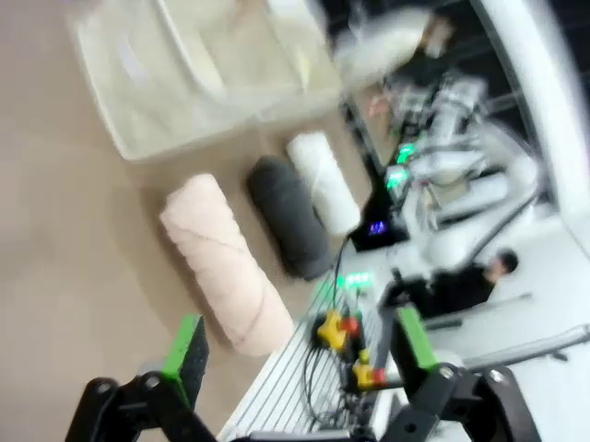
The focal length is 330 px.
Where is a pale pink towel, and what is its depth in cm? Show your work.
Pixel: (244, 299)
Opposite edges: (198, 283), (251, 254)
Span in the image = sqrt((251 - 198)^2 + (283 - 254)^2) = 60 px
Real span: about 6.7 cm
Depth = focal length * real span / span in the image = 330 * 6.7 / 60 = 36.9 cm
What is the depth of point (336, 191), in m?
0.656
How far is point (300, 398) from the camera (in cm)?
69.8
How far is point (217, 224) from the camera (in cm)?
33.7
